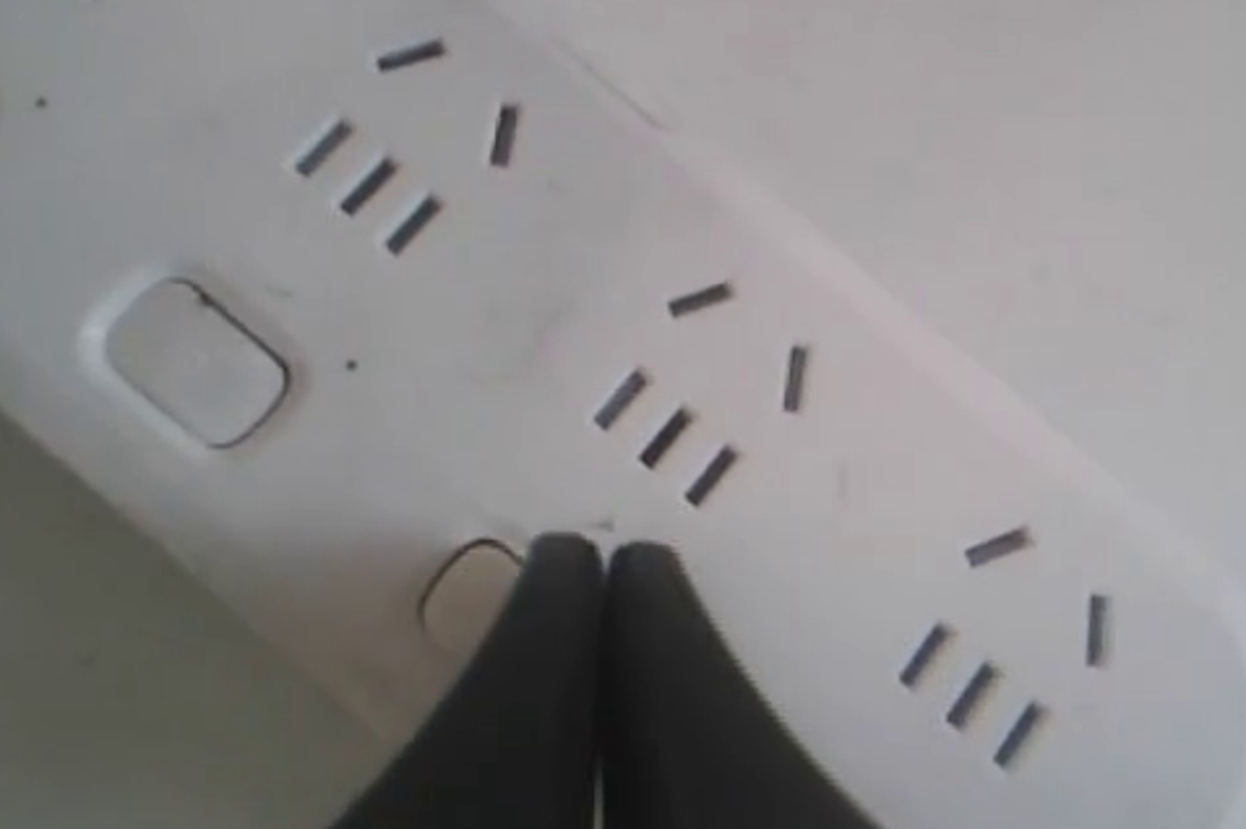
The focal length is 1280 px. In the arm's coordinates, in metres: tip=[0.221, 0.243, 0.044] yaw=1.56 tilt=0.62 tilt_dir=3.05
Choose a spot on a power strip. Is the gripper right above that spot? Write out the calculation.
Power strip: at (569, 306)
Going straight down, the gripper lands at: (592, 699)
Offset right in the image ≈ -0.004 m
Offset up in the image ≈ 0.038 m
Image right, in the arm's axes = (cos(yaw), sin(yaw)) = (cos(1.56), sin(1.56)) = (0.011, 1.000)
Image up, in the arm's axes = (-sin(yaw), cos(yaw)) = (-1.000, 0.011)
Move = offset right × image right + offset up × image up = -0.004 × (0.011, 1.000) + 0.038 × (-1.000, 0.011) = (-0.038, -0.004) m
New position = tip + move = (0.221, 0.243) + (-0.038, -0.004) = (0.183, 0.239) m
Distance to move = √((-0.038)² + (-0.004)²) = 0.038 m
Lined up (within 0.02 m)? 0.038 ≥ 0.02, so no
